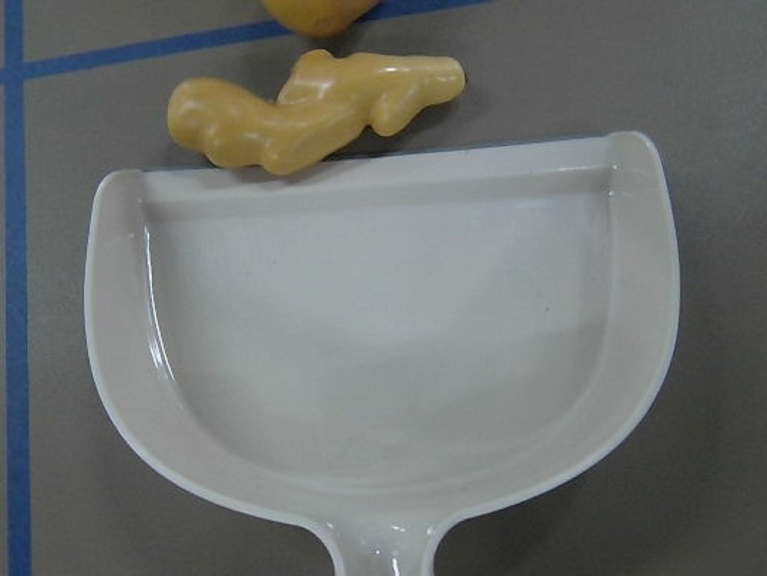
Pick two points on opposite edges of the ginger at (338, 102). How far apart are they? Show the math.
Physical size ≈ 13.4 cm
Endpoints: (176, 141), (463, 73)
Size in the image = √((463 − 176)² + (141 − 73)²) = 295 px
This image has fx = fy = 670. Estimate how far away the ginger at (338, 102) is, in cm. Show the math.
Depth = focal length × physical size / size in the image = 670 × 13.4 / 295 = 30.4 cm
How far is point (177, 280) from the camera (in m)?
0.304
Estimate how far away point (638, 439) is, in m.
0.274
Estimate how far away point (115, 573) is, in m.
0.278
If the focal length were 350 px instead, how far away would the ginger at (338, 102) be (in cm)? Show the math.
Depth = focal length × physical size / size in the image = 350 × 13.4 / 295 = 15.9 cm
